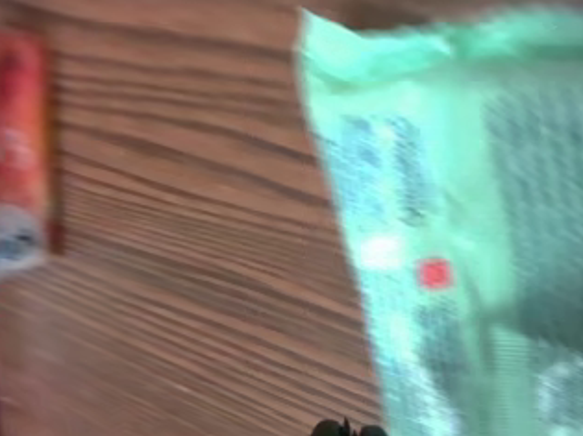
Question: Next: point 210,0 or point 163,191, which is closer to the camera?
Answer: point 210,0

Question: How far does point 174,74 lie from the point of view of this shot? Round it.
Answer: 0.16 metres

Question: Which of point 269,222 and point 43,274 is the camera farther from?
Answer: point 43,274

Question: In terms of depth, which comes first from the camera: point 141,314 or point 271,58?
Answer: point 271,58

